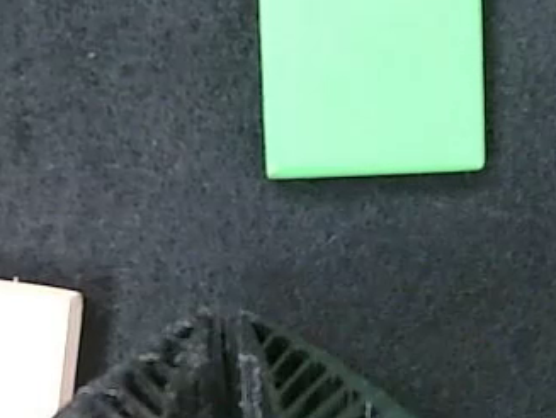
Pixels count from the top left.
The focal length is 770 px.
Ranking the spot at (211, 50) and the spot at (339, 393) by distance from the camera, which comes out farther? The spot at (211, 50)
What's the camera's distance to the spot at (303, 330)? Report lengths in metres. Approximately 0.135 m
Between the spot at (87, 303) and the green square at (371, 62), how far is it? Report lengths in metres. Approximately 0.064 m
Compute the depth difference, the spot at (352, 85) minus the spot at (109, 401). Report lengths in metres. Approximately 0.021 m
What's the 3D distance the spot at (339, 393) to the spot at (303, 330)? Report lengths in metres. Approximately 0.029 m
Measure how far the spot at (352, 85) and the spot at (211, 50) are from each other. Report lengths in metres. Approximately 0.027 m
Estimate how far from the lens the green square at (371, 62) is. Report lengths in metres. Approximately 0.125 m
